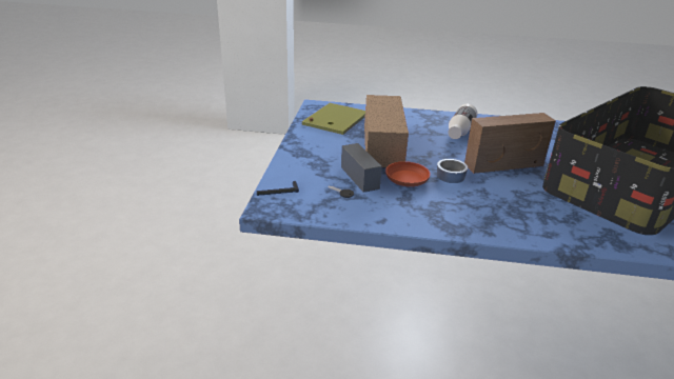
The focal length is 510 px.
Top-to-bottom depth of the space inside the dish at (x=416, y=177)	1.4 centimeters
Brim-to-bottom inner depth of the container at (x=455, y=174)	1.8 centimeters
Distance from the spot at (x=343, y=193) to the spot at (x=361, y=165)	6.0 centimeters
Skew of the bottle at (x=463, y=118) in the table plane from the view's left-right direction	65°
